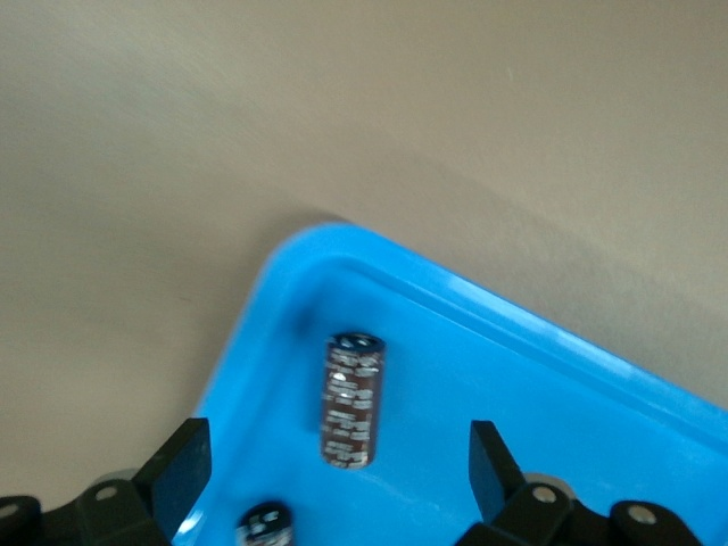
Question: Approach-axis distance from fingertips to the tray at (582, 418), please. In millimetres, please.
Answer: 73 millimetres in the pointing direction.

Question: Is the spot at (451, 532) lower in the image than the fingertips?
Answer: Yep.

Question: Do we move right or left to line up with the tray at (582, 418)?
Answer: Right, that's it.

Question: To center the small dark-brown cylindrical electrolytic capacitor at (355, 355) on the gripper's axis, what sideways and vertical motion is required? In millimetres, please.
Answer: Move the gripper 5 millimetres to the right and 23 millimetres up.

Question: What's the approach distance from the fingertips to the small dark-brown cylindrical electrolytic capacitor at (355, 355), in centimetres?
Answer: I'd say 4.1 centimetres.

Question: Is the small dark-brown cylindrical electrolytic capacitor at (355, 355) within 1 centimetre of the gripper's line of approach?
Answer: Nope

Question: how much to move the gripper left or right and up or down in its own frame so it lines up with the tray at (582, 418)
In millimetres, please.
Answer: In the gripper's frame, pointing the fingers straight at the tray at (582, 418) calls for a shift of 127 millimetres to the right and 20 millimetres down.

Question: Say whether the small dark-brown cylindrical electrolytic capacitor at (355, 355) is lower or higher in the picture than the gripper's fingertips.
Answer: In the picture, the small dark-brown cylindrical electrolytic capacitor at (355, 355) appears higher than the gripper's fingertips.

